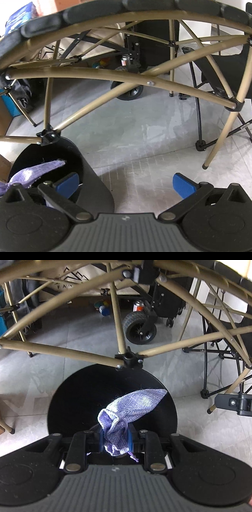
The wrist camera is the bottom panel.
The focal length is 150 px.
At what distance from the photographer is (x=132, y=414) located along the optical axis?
5.95 inches

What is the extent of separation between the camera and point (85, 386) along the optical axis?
295 millimetres

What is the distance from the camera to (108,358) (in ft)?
0.736

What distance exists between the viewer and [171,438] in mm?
93

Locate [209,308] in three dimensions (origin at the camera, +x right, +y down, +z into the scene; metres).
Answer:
(0.940, -0.859, 1.236)

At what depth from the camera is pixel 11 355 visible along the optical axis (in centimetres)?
64.1

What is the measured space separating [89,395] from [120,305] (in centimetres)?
95.7

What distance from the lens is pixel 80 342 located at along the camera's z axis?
29.21 inches

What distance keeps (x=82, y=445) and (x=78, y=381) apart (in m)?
0.216

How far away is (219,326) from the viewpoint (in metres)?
0.192

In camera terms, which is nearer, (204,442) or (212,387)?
(204,442)

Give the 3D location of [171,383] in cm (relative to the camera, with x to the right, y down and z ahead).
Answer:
(20.7, -1.2, 63.8)

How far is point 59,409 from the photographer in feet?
0.791

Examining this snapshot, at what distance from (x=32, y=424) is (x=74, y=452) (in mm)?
509

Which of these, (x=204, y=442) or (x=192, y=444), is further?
(x=204, y=442)

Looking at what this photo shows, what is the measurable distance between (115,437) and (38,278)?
0.575 m

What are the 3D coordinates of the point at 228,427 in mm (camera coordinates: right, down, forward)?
(480, 188, 530)

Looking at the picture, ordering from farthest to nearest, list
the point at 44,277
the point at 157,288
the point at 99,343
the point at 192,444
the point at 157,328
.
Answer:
the point at 157,328
the point at 99,343
the point at 157,288
the point at 44,277
the point at 192,444

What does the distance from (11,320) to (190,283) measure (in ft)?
3.595

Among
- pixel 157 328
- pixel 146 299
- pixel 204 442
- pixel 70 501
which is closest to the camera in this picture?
pixel 70 501

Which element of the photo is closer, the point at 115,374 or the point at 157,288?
the point at 115,374

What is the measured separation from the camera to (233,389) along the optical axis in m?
0.415

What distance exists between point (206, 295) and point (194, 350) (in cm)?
100.2
